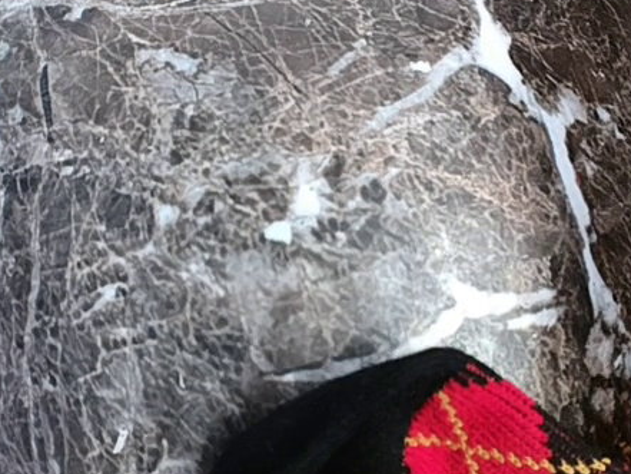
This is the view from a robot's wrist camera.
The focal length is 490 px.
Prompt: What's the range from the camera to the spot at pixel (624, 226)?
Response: Around 11.9 centimetres

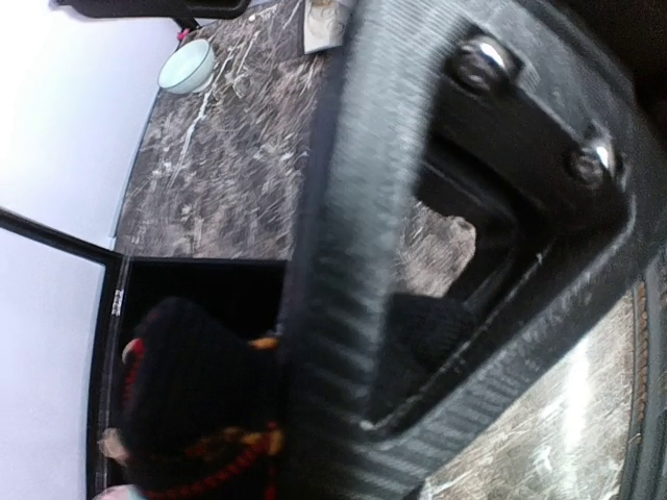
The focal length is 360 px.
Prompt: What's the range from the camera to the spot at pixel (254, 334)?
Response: Around 33.8 centimetres

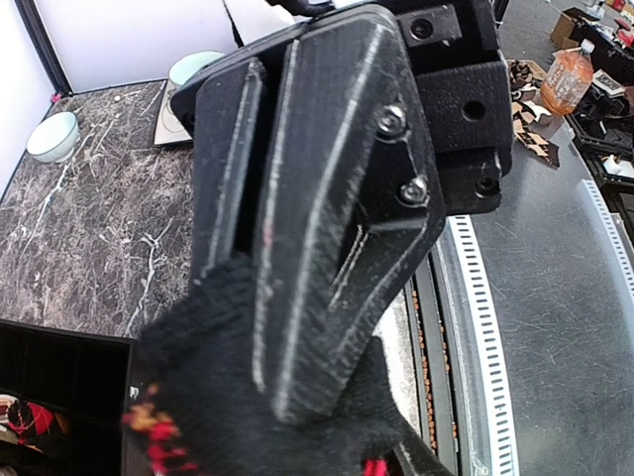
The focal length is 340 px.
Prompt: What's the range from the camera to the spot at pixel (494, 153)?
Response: Around 8.7 centimetres

